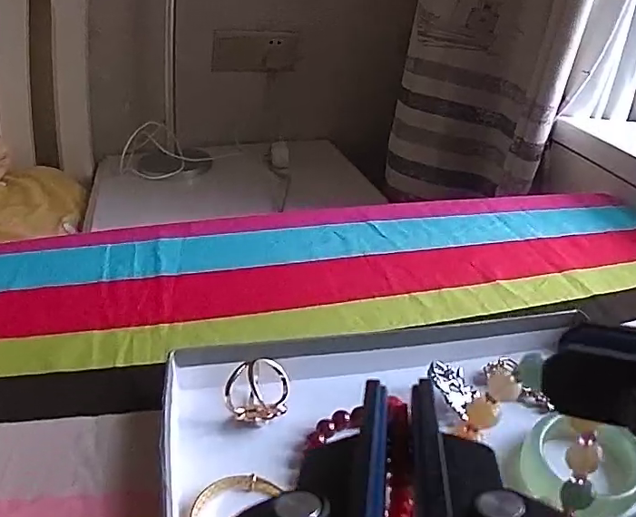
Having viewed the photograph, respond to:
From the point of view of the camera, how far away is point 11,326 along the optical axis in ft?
1.279

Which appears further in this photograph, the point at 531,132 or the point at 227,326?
the point at 531,132

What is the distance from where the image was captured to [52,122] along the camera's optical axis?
3.379ft

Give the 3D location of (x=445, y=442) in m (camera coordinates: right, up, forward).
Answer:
(0.023, -0.033, 0.096)

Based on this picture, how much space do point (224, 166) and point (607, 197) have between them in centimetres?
70.2

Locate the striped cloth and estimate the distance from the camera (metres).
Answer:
(267,281), 0.463 metres

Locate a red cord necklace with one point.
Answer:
(396,503)

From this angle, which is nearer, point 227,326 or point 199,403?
point 199,403

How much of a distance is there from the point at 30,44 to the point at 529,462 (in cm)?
109.6

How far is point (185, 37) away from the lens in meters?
1.056

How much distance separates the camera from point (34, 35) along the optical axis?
937 mm

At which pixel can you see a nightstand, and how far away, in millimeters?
(230, 181), 1011 millimeters

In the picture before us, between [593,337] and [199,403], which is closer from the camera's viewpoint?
[593,337]

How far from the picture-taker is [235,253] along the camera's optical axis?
1.642 feet

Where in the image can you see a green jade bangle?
(631, 479)

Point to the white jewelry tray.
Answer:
(185, 463)

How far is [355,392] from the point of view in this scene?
0.348 m

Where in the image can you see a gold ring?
[258, 390]

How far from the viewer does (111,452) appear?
11.69 inches

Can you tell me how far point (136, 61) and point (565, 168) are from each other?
2.740 ft

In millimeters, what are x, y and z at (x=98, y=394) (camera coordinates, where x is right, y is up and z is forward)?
(-144, -86, 337)

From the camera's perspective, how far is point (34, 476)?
10.77 inches

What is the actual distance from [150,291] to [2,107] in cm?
80.6
